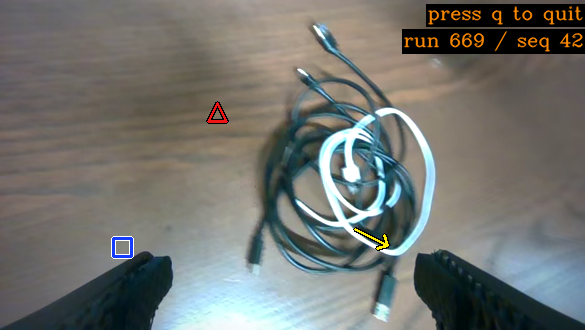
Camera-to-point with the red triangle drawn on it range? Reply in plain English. Roughly 0.266 meters from the viewpoint.
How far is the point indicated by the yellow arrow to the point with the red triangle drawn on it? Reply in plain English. Roughly 0.209 meters in a straight line.
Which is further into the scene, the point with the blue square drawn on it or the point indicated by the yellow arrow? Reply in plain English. the point indicated by the yellow arrow
